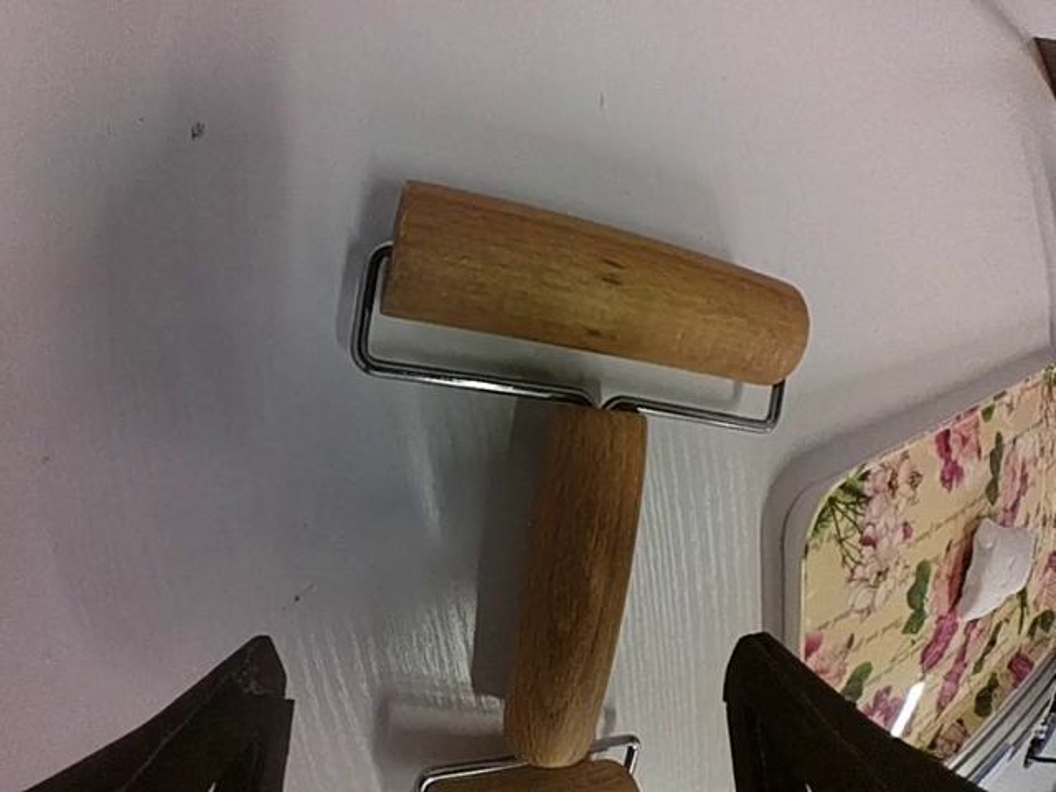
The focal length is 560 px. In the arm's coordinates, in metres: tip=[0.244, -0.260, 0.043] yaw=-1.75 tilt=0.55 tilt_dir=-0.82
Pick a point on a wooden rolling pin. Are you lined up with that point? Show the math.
Wooden rolling pin: pixel (485, 264)
Where the gripper would land: (453, 585)
Error right in the image: about 0.000 m
Error up in the image: about 0.076 m
Image right, in the arm's axes = (cos(yaw), sin(yaw)) = (cos(-1.75), sin(-1.75)) = (-0.178, -0.984)
Image up, in the arm's axes = (-sin(yaw), cos(yaw)) = (0.984, -0.178)
Move = error right * image right + error up * image up = 0.000 * (-0.178, -0.984) + 0.076 * (0.984, -0.178) = (0.075, -0.014) m
Target = tip + move = (0.244, -0.260) + (0.075, -0.014) = (0.319, -0.274) m
Distance to move = sqrt(0.075^2 + (-0.014)^2) = 0.076 m
Lined up (within 0.02 m)? 0.076 >= 0.02, so no
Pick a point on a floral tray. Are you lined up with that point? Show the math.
Floral tray: pixel (885, 636)
Where the gripper would land: (453, 585)
Error right in the image: about 0.179 m
Error up in the image: about -0.056 m
Image right, in the arm's axes = (cos(yaw), sin(yaw)) = (cos(-1.75), sin(-1.75)) = (-0.178, -0.984)
Image up, in the arm's axes = (-sin(yaw), cos(yaw)) = (0.984, -0.178)
Move = error right * image right + error up * image up = 0.179 * (-0.178, -0.984) + (-0.056) * (0.984, -0.178) = (-0.087, -0.166) m
Target = tip + move = (0.244, -0.260) + (-0.087, -0.166) = (0.157, -0.426) m
Distance to move = sqrt((-0.087)^2 + (-0.166)^2) = 0.187 m
Lined up (within 0.02 m)? 0.187 >= 0.02, so no
